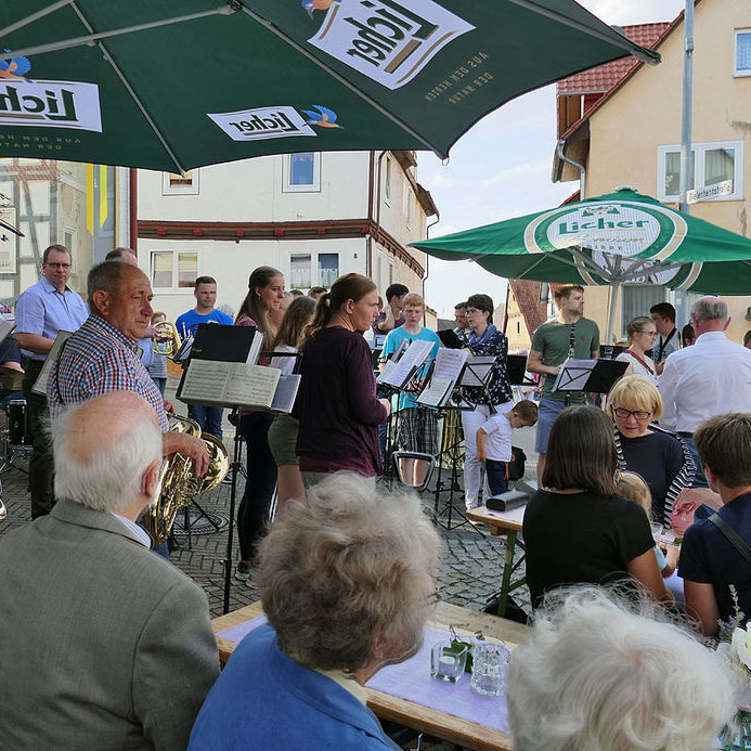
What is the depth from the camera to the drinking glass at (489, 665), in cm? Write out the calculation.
Edges: (489, 640), (489, 696)
Real size across the view: about 15.5 cm
Size in the image = 696 - 640 = 56 px
Focal length: about 770 px
Depth = focal length * real size / size in the image = 770 * 15.5 / 56 = 213.1 cm
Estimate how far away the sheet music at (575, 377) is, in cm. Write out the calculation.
Edges: (554, 390), (597, 359)
Real size across the view: about 44.2 cm
Size in the image = sqrt((597 - 554)^2 + (390 - 359)^2) = 53 px
Depth = focal length * real size / size in the image = 770 * 44.2 / 53 = 642.2 cm
